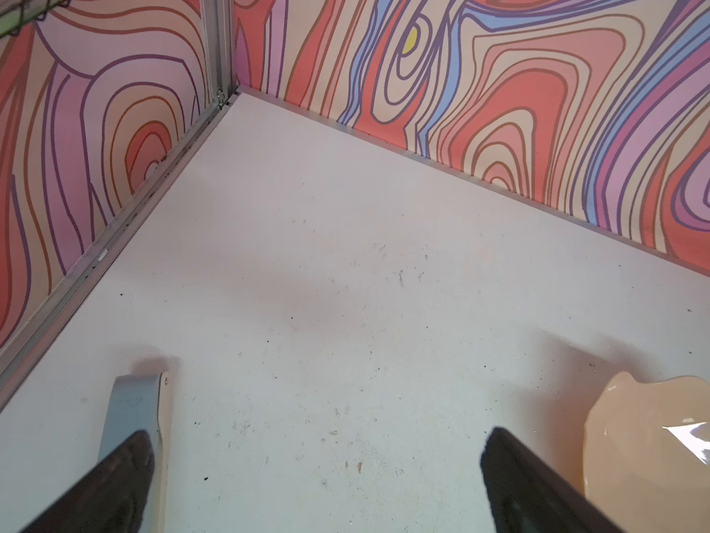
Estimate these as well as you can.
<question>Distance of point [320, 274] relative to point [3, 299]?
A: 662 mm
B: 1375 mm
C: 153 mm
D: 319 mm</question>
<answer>D</answer>
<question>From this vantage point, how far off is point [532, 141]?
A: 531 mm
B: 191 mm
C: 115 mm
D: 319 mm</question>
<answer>A</answer>
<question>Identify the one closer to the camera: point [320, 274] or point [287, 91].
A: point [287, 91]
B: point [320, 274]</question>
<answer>B</answer>
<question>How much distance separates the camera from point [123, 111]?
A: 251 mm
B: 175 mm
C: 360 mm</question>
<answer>C</answer>
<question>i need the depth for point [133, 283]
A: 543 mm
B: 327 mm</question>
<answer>B</answer>
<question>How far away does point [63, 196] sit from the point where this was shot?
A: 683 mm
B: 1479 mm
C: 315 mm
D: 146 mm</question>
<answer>C</answer>
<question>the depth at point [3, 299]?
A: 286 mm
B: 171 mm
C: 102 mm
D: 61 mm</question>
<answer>A</answer>
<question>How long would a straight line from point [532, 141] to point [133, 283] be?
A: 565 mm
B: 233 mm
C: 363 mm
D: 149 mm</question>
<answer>A</answer>
